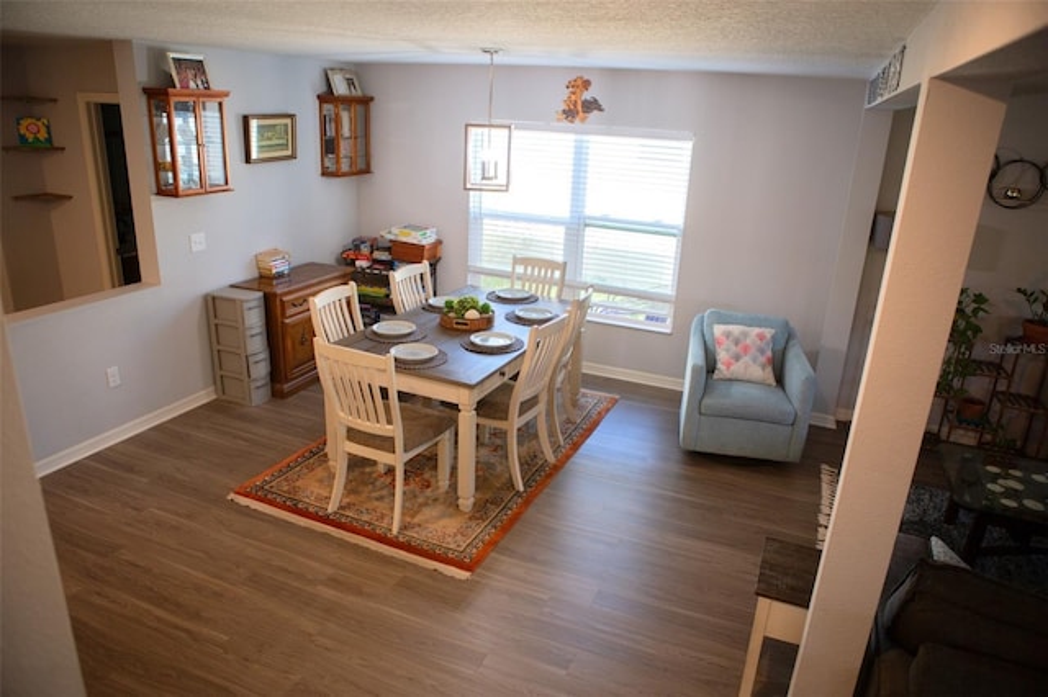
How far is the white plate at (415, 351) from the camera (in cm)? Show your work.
Edges: (389, 352), (440, 352)
Actual span ≈ 28.6 cm
Apparent span = 440 - 389 = 51 px
Focal length ≈ 680 px
Depth = focal length * actual span / apparent span = 680 * 28.6 / 51 = 381.3 cm
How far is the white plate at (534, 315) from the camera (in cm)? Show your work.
Edges: (513, 312), (554, 316)
Actual span ≈ 28.1 cm
Apparent span = sqrt((554 - 513)^2 + (316 - 312)^2) = 41 px
Depth = focal length * actual span / apparent span = 680 * 28.1 / 41 = 466.0 cm
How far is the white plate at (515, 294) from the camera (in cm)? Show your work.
Edges: (494, 293), (531, 294)
Actual span ≈ 27.5 cm
Apparent span = sqrt((531 - 494)^2 + (294 - 293)^2) = 37 px
Depth = focal length * actual span / apparent span = 680 * 27.5 / 37 = 505.4 cm
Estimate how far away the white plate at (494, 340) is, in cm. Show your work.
Edges: (469, 338), (515, 340)
Actual span ≈ 27.6 cm
Apparent span = sqrt((515 - 469)^2 + (340 - 338)^2) = 46 px
Depth = focal length * actual span / apparent span = 680 * 27.6 / 46 = 408.0 cm
